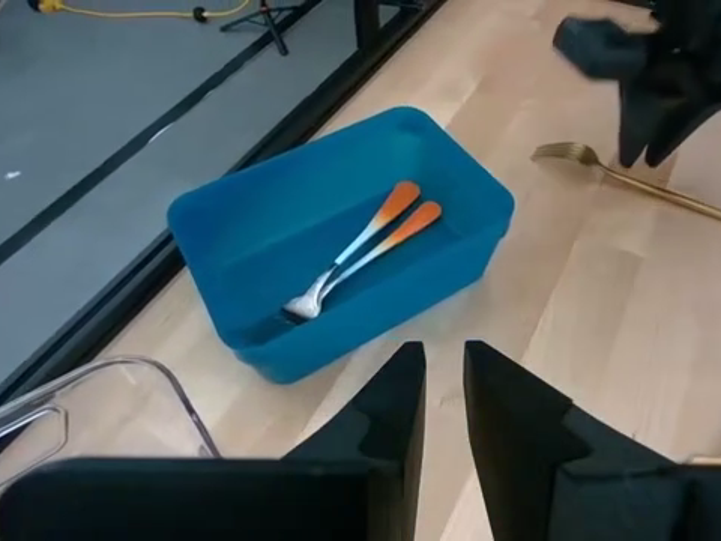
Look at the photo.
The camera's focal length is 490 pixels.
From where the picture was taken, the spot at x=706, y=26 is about 0.264 m away.
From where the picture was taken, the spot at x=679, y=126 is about 0.327 m away.
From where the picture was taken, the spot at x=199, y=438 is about 0.286 m away.
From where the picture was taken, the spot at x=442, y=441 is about 0.271 m away.
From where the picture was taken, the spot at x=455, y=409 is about 0.281 m away.
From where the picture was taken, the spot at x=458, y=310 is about 0.320 m away.
